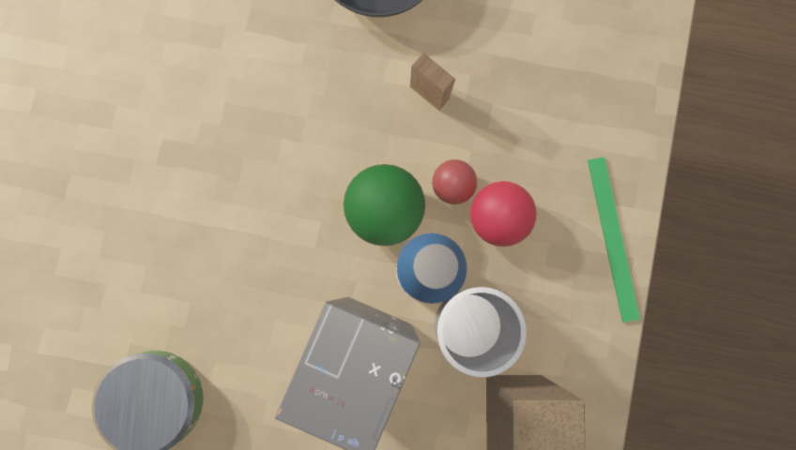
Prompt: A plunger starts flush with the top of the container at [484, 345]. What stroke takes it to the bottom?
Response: 8.1 cm.

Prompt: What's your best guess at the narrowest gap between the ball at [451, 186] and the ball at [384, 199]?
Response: 1.3 cm.

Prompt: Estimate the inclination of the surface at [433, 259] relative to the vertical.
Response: 90 deg.

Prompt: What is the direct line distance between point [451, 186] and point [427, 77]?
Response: 9.3 cm.

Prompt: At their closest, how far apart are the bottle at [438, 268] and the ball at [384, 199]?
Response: 0.5 cm.

